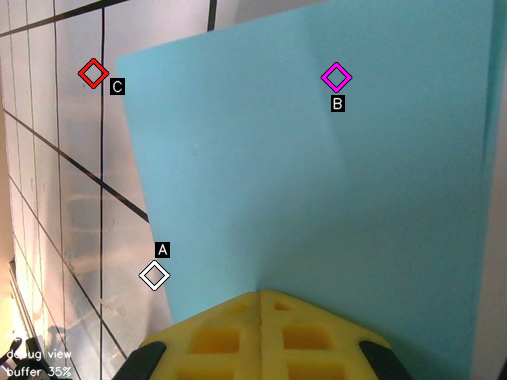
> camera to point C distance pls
185 mm
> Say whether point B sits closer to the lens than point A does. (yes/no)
yes
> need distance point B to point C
170 mm
